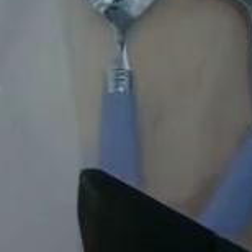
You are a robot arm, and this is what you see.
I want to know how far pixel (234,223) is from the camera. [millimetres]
193
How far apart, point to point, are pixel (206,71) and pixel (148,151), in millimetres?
37
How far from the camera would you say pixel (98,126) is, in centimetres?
21.5
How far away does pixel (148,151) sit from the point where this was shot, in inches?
8.3
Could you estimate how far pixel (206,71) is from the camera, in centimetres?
21.2
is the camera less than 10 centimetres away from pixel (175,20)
no
